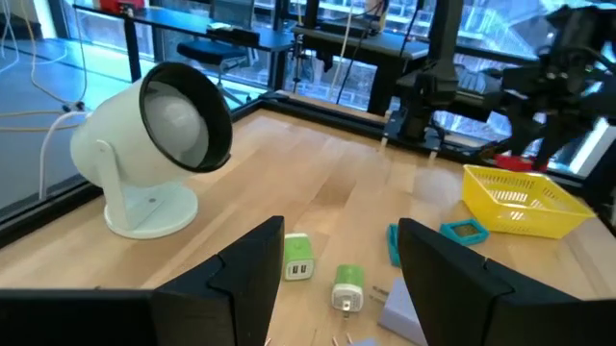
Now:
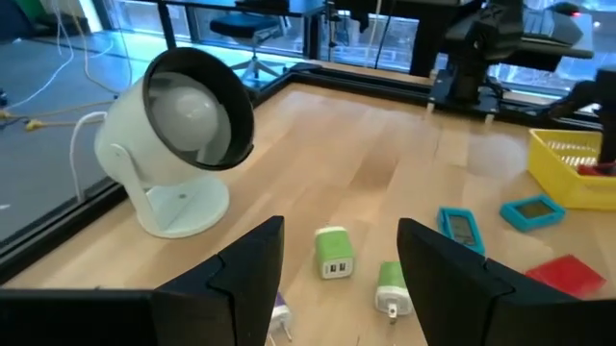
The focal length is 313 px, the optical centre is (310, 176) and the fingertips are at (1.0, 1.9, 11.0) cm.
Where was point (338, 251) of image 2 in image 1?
[301, 254]
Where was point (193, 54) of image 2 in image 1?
[185, 69]
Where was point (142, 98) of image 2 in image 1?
[138, 99]
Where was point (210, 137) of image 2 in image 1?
[190, 144]
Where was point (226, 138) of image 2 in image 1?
[204, 148]
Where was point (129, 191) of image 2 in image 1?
[104, 188]
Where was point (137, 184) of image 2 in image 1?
[116, 180]
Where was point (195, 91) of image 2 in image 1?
[181, 102]
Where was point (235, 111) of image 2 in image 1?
[214, 124]
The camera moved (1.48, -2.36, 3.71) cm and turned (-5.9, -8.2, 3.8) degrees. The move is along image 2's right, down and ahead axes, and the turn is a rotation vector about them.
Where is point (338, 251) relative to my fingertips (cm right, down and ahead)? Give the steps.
Match in image 1: (301, 254)
Lens distortion: small
Corrected for the turn = (301, 254) rotated by (5.9, 8.2, -3.8) degrees = (350, 220)
Shift in y = 220 - 251 = -31 px
Pixels from centre = 220 - 176 = 44 px
Depth = (focal length × move down - pixels from centre × move ahead) / shift = (313 × (-2.36) - 44 × 3.71) / (-31) = (-738.68 - 163.24) / (-31) = -901.92 / (-31) = 29.1 cm
Right of the camera = (x - centre x) × depth / focal length = (338 - 310) × 29.1 / 313 = 2.6 cm
Down from the camera = (y - centre y) × depth / focal length = (251 - 176) × 29.1 / 313 = 7.0 cm
Offset = (right, down, depth) - fingertips = (2.6, 7.0, 29.1) - (1.0, 1.9, 11.0) = (1.6, 5.1, 18.1) cm
Would closing now pinch that exact spot? no
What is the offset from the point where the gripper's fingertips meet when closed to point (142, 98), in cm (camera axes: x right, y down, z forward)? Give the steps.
Match in image 1: (138, 99)
Lens distortion: small
Corrected for the turn = (138, 99) rotated by (5.9, 8.2, -3.8) degrees = (183, 80)
Shift in x = 183 - 142 = 41 px
Pixels from centre = 183 - 310 = -127 px
Depth = (focal length × move right - pixels from centre × move ahead) / shift = (313 × 1.48 - (-127) × 3.71) / 41 = (463.24 - (-471.17)) / 41 = 934.41 / 41 = 22.8 cm
Right of the camera ≈ -12.4 cm
Down from the camera ≈ -5.7 cm
Offset = (right, down, depth) - fingertips = (-12.4, -5.7, 22.8) - (1.0, 1.9, 11.0) = (-13.4, -7.6, 11.8) cm
Would closing now pinch that exact spot? no
